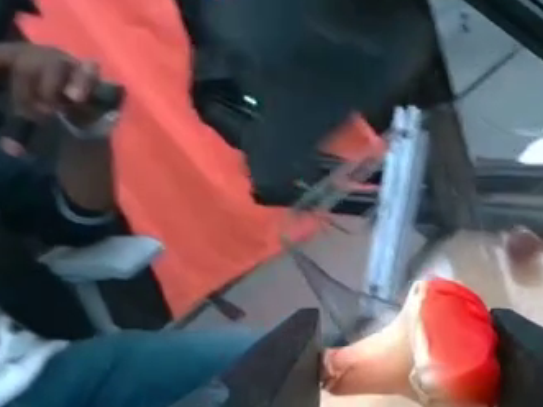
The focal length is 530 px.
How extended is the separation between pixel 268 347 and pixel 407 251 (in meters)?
0.308

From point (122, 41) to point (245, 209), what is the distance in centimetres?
74.4

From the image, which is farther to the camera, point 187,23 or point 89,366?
point 89,366

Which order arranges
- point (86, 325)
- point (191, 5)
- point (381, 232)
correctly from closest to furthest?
1. point (381, 232)
2. point (191, 5)
3. point (86, 325)

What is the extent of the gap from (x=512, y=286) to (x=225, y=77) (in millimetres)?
340

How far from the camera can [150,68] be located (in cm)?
198.0

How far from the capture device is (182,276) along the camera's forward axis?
2.108 m

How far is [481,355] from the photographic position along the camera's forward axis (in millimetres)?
82

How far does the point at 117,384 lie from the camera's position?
729mm

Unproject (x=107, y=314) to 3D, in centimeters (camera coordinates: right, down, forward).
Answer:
(-28.4, 19.8, 98.6)

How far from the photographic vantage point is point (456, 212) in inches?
15.41

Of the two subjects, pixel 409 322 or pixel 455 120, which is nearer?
pixel 409 322

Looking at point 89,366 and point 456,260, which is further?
point 89,366

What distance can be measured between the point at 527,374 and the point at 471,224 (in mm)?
333

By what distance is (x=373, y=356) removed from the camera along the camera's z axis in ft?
0.302

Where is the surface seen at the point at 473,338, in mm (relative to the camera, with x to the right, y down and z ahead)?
(33, 22, 83)

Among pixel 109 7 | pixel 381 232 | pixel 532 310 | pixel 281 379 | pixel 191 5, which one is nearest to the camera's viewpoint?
pixel 281 379

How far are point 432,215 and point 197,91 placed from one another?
0.902 feet

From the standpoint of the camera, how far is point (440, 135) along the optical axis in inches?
14.84

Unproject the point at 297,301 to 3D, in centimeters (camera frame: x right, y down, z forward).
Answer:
(9.6, 34.0, 184.1)

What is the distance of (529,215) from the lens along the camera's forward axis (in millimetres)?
362

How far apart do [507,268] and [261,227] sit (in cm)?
192.1

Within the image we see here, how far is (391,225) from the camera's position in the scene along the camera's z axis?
0.368m
